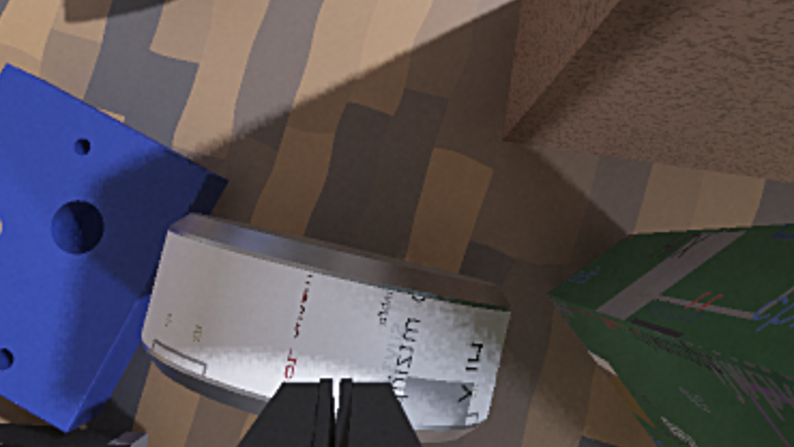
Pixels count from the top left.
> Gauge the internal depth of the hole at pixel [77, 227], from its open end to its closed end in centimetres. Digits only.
2.0
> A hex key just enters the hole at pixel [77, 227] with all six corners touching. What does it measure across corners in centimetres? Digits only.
1.5
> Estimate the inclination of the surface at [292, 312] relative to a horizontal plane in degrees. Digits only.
6
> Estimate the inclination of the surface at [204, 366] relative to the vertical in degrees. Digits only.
62
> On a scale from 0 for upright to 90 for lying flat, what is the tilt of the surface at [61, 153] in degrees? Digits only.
90
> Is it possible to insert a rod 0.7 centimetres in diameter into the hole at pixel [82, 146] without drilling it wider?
No.
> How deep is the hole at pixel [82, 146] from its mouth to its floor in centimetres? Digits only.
0.7
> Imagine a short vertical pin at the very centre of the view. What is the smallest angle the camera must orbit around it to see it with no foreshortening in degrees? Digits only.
88
